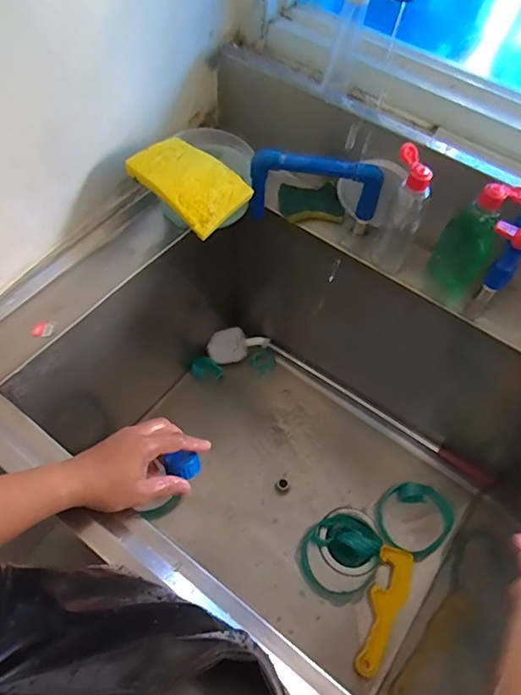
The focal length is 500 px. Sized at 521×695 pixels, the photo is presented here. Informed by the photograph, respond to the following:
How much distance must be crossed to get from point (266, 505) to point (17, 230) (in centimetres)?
60.8

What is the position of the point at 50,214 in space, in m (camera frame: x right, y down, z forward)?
(-0.274, -0.174, 0.655)

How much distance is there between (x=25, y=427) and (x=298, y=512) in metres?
0.52

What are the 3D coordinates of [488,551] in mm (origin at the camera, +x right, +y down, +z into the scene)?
(368, 329, 810)

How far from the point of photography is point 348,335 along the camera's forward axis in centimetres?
107.4

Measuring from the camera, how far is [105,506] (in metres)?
0.50

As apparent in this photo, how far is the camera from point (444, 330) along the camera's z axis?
1042 mm

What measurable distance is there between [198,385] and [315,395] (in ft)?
0.80

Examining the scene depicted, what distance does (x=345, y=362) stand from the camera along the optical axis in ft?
3.58

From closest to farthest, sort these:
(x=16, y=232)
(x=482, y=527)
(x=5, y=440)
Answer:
1. (x=5, y=440)
2. (x=16, y=232)
3. (x=482, y=527)

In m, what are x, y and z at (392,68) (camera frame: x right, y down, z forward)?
(0.185, -0.393, 0.706)

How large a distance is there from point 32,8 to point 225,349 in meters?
0.65

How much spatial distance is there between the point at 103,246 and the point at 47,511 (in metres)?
0.40

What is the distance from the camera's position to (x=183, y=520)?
896mm

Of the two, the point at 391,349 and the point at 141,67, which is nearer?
the point at 141,67

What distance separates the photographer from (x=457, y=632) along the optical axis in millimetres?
751

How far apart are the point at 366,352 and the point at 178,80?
637 millimetres

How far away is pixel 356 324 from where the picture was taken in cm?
106.6

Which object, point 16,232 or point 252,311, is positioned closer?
point 16,232

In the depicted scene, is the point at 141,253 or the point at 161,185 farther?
the point at 141,253

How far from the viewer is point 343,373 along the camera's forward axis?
1096mm

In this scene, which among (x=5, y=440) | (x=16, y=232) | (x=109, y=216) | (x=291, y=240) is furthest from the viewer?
(x=291, y=240)

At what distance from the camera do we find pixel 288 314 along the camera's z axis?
1074 mm
